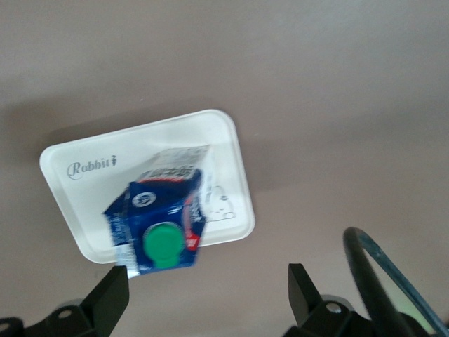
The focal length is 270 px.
### Report the horizontal and vertical correction that brings the gripper in line with the milk near (158,218).
Left: 42 millimeters / up: 16 millimeters

### The milk near (158,218) — depth?
211 millimeters

